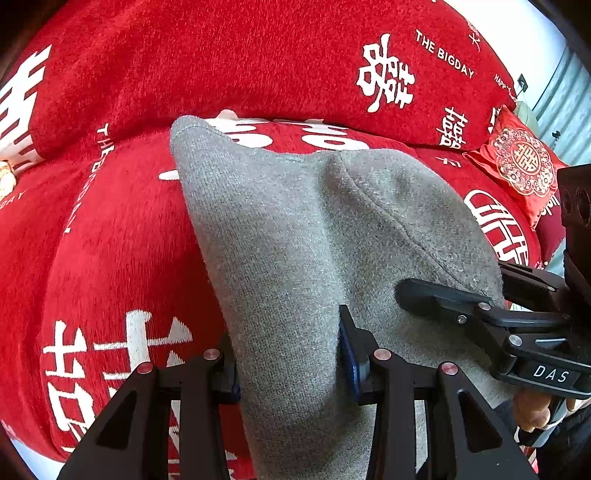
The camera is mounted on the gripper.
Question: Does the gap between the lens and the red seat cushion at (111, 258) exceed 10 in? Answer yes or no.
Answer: No

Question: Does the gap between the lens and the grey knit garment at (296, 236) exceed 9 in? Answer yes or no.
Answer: No

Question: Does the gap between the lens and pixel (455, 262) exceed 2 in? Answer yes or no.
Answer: Yes

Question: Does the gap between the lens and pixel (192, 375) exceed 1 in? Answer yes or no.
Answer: Yes

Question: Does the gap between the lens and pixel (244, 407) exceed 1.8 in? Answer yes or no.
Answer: Yes

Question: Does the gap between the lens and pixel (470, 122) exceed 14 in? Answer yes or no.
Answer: Yes

